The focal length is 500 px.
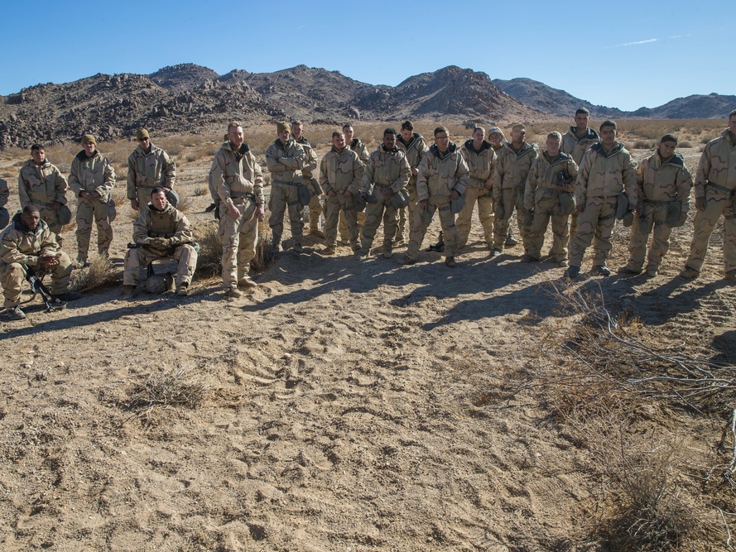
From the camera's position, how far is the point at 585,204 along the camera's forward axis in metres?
7.08

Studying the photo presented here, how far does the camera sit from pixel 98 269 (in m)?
6.69

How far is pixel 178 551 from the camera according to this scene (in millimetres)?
2837

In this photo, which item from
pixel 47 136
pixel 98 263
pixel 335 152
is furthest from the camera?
pixel 47 136

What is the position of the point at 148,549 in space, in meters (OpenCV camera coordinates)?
(-1.24, 1.55, 2.84)

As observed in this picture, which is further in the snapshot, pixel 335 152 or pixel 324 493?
pixel 335 152

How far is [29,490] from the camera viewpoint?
3232mm

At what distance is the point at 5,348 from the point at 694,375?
632 cm

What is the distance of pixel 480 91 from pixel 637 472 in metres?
71.6

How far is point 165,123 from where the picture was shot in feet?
140

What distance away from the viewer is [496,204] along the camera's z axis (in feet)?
27.8

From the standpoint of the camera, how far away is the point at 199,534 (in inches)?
115

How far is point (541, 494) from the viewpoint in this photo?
10.7 feet

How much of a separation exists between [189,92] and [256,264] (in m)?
50.6

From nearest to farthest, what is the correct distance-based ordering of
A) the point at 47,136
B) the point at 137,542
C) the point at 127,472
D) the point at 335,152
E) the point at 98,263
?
the point at 137,542, the point at 127,472, the point at 98,263, the point at 335,152, the point at 47,136

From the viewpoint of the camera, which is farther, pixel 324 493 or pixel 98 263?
pixel 98 263

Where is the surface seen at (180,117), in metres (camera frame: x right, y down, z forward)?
(-16.57, -14.01, 44.24)

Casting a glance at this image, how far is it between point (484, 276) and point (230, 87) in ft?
181

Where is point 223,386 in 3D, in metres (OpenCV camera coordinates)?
(-1.29, 0.98, 4.48)

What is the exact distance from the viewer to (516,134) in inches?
312

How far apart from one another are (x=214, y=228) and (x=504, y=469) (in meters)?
6.33

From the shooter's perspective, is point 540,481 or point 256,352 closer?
point 540,481

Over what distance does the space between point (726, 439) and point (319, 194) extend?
6.74m
